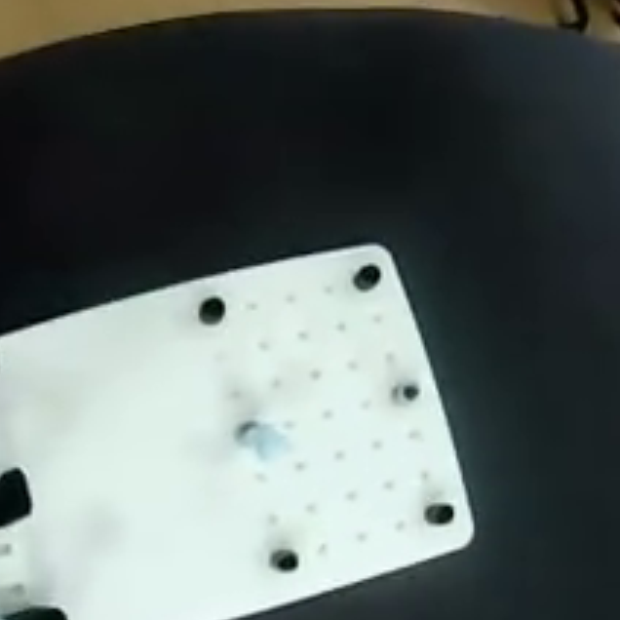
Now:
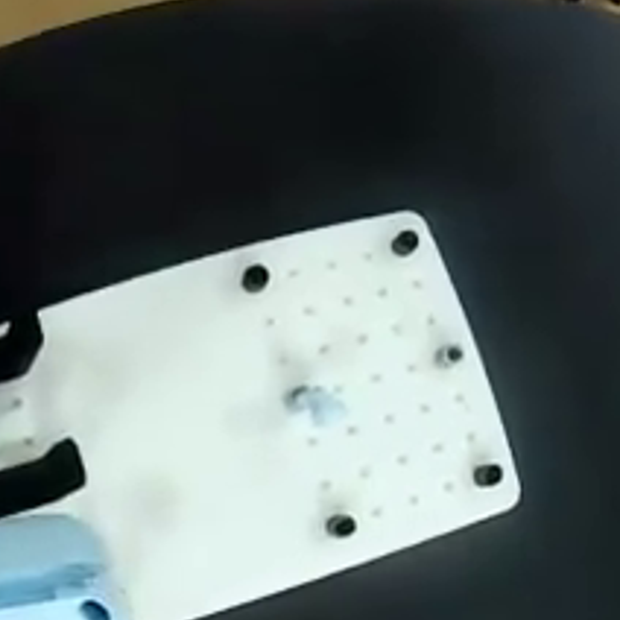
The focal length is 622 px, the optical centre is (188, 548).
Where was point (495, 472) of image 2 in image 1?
[447, 511]
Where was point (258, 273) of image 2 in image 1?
[215, 305]
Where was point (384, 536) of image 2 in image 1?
[329, 572]
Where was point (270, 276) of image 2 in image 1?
[227, 309]
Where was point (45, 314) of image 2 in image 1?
[0, 342]
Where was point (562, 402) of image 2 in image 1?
[523, 441]
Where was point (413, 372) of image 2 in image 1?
[367, 409]
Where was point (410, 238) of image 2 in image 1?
[373, 272]
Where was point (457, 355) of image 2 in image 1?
[414, 392]
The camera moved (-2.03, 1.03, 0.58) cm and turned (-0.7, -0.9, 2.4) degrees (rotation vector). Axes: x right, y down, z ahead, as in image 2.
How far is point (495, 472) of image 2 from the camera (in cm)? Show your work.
Same point in image 1: (447, 511)
Lens distortion: too large to triangulate
Depth by eye ≈ 26.8 cm
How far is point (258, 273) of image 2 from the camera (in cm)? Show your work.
Same point in image 1: (215, 305)
Lens distortion: too large to triangulate
Depth by eye ≈ 26.3 cm
